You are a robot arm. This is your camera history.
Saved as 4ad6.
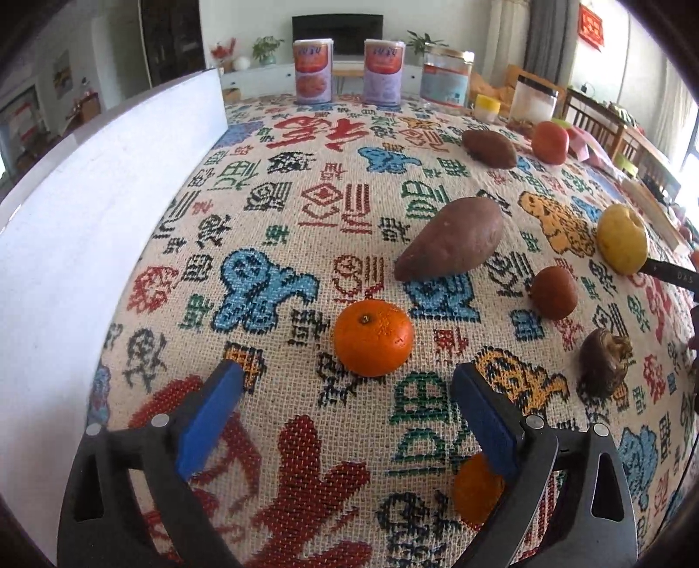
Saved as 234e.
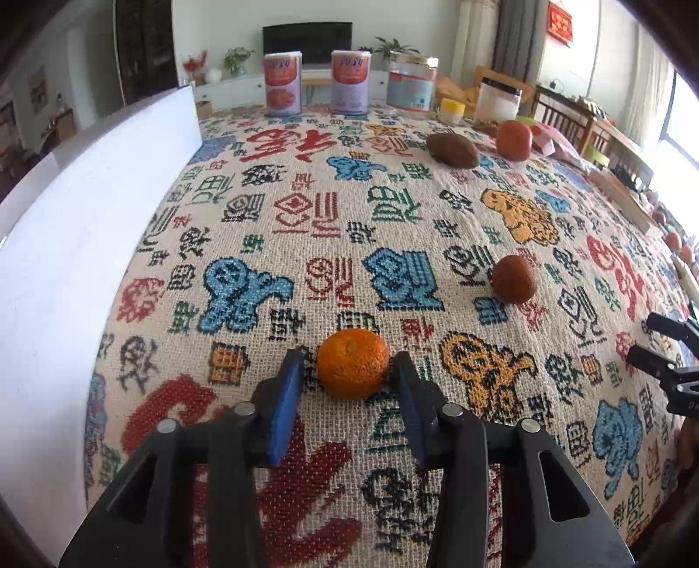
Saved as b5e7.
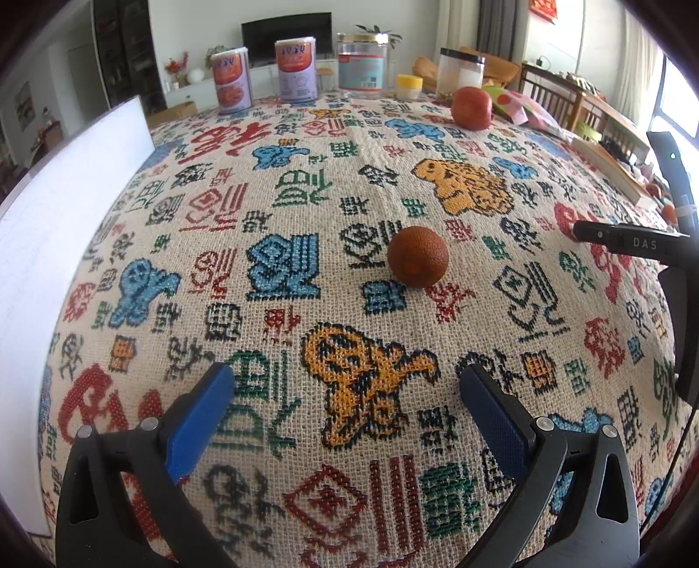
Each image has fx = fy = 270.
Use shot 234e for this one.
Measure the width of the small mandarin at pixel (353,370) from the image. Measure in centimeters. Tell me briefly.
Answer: I'd say 3.1 centimetres.
